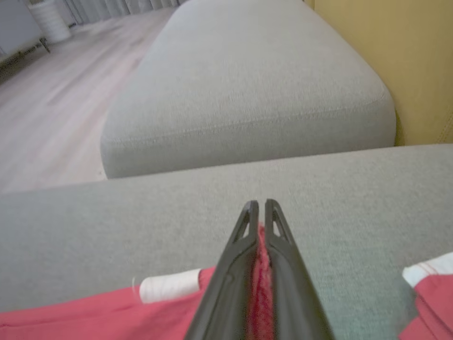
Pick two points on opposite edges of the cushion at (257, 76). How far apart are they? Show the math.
True span ≈ 49.2 cm
Opposite edges: (120, 93), (367, 64)
Span in the image = √((367 − 120)² + (93 − 64)²) = 249 px
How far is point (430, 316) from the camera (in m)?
0.117
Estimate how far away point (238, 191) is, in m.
0.237
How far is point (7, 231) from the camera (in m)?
0.232
